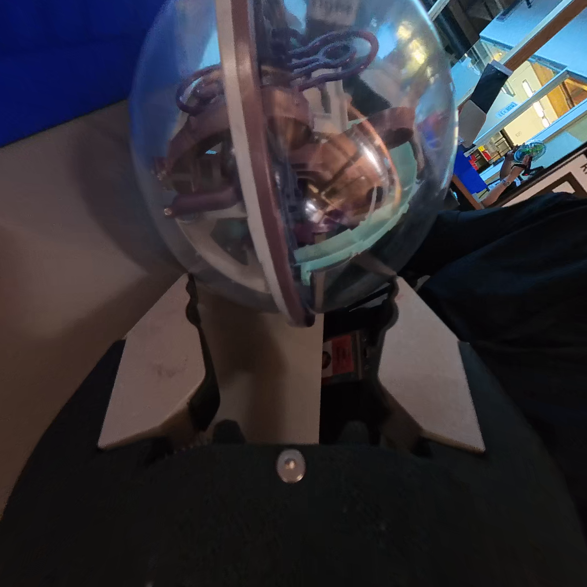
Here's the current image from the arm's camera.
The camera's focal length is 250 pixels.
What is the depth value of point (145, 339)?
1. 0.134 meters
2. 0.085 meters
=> 2.
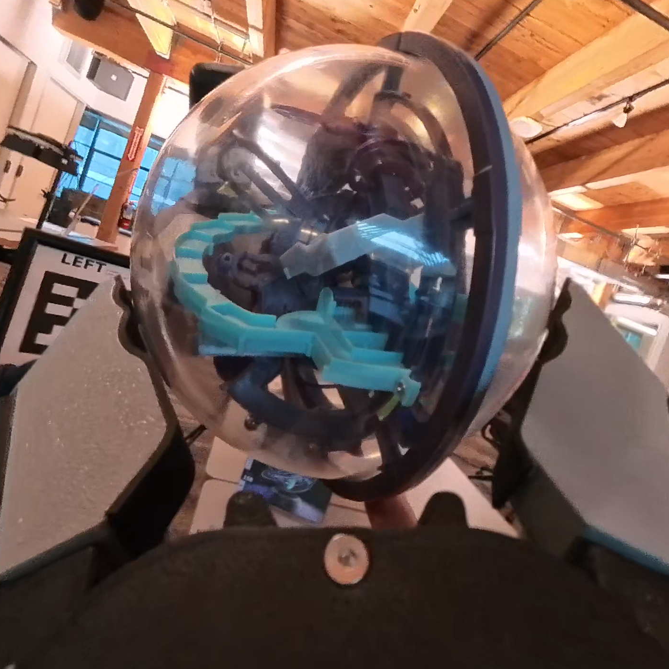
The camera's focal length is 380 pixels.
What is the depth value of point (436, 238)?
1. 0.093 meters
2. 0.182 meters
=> 1.
